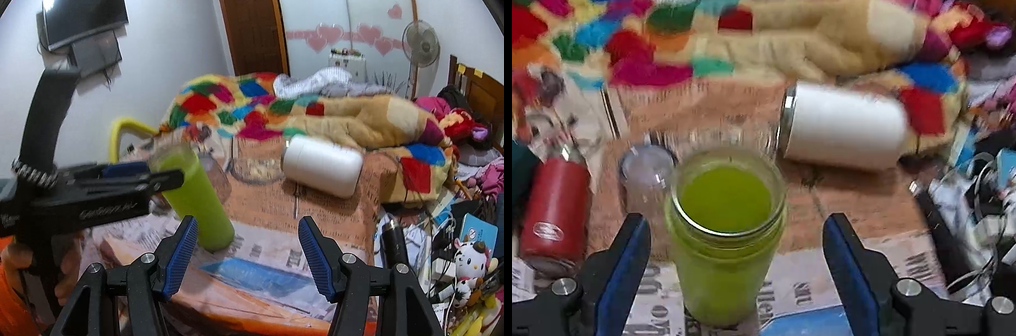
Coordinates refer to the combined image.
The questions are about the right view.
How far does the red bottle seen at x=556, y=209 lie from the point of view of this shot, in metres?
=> About 0.268 metres.
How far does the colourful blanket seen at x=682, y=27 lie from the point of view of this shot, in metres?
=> About 0.759 metres.
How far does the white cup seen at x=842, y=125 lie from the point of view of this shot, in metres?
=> About 0.338 metres.
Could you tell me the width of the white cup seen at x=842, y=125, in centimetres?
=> About 8.6 centimetres across.
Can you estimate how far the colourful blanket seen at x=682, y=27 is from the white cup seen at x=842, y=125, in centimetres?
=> Roughly 53.9 centimetres.
